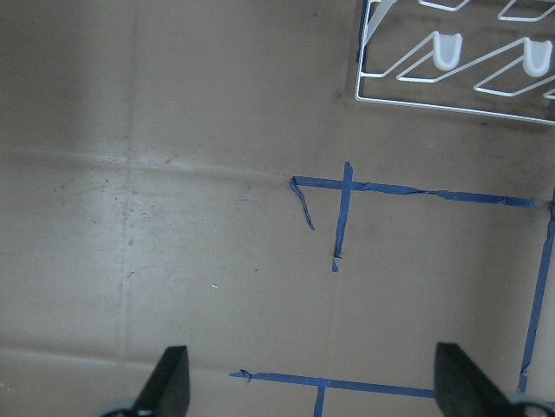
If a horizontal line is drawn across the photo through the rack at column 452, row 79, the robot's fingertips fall below it.
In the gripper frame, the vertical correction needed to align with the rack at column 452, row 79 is 0.174m up.
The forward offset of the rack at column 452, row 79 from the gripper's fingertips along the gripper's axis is 0.299m.
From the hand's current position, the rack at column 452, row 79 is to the right.
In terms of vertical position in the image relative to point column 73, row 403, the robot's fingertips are further up.
